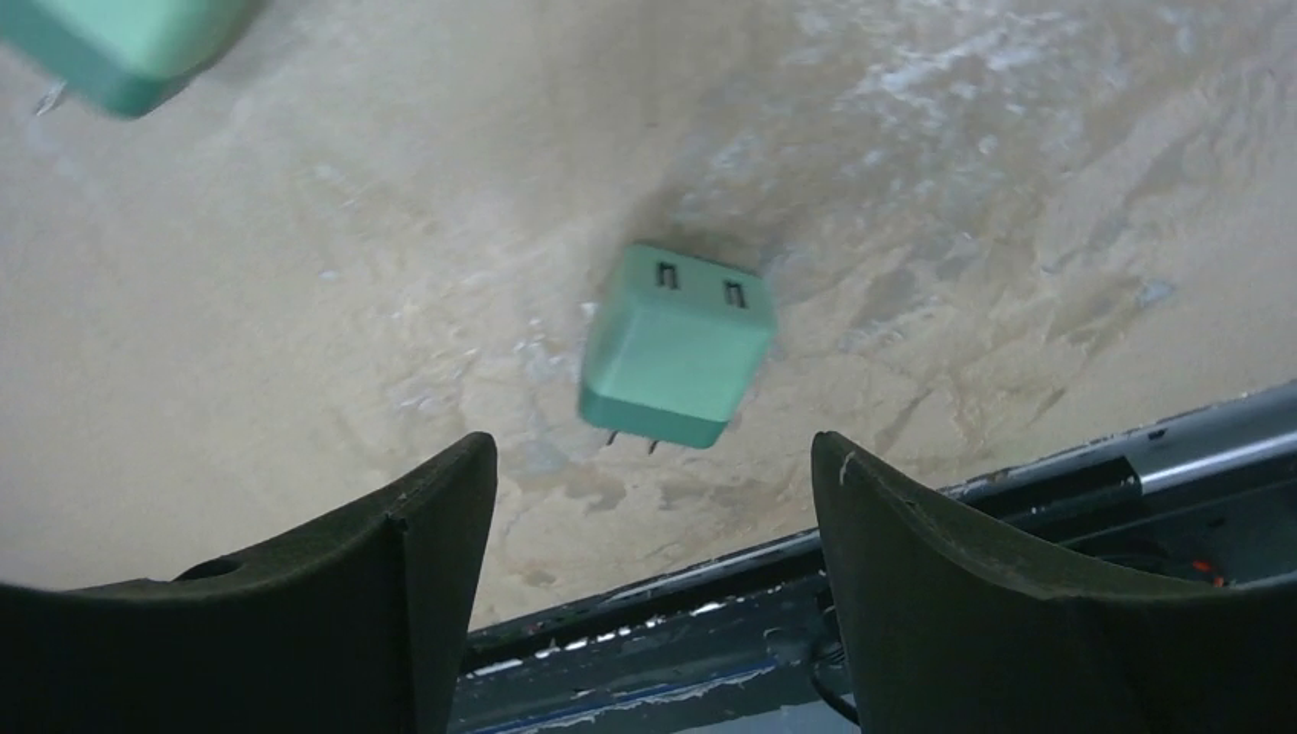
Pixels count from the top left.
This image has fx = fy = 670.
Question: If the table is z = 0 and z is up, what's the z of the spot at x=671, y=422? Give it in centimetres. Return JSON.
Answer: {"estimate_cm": 2.7}

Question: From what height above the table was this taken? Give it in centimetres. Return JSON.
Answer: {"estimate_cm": 15.1}

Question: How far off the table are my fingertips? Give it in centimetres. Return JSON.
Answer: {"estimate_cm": 5.0}

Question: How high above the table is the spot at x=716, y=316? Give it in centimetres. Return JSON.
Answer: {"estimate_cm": 2.4}

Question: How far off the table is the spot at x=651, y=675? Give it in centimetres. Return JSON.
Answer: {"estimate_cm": 0.0}

